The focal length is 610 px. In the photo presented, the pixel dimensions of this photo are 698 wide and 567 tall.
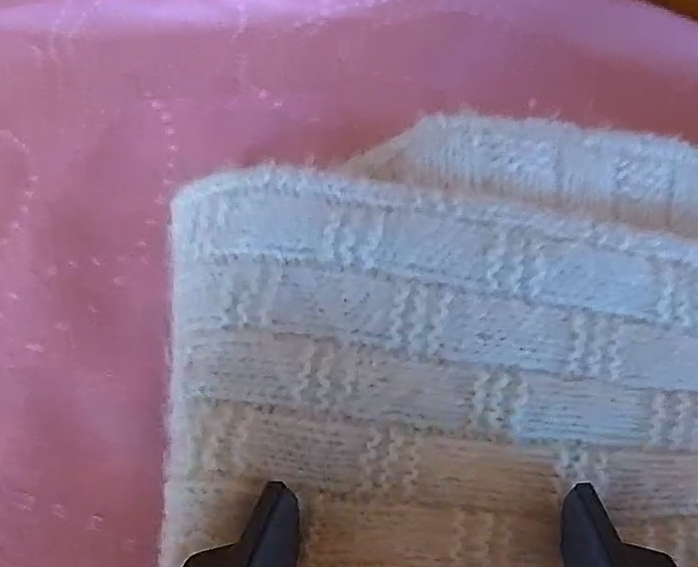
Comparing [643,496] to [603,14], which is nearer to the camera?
[643,496]

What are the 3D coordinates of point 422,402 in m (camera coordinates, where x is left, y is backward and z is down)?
(-0.015, -0.126, 0.025)

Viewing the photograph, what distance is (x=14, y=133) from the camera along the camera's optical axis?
251mm

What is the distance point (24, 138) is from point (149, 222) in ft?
0.316

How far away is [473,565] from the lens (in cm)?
10.7

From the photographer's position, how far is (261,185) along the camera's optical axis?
144mm

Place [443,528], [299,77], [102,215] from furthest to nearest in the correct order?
[299,77] → [102,215] → [443,528]

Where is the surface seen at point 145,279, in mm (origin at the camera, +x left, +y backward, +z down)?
(67, -195, -2)

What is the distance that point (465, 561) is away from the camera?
0.352 feet

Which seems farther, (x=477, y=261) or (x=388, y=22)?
(x=388, y=22)

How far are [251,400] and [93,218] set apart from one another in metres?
0.126

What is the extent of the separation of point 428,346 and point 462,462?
1.01 inches

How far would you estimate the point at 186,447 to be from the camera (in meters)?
0.120

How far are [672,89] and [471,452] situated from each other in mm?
283

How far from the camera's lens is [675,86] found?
0.305 metres

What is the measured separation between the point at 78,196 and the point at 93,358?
0.259ft

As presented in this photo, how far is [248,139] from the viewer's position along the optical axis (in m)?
0.245

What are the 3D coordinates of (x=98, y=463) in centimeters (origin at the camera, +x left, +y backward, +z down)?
(6.8, -15.1, 4.6)

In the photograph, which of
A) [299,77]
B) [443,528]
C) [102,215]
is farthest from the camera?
[299,77]

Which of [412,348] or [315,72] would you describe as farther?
[315,72]

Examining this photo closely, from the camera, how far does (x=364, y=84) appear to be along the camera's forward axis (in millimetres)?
277

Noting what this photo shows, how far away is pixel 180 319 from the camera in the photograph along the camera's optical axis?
137mm
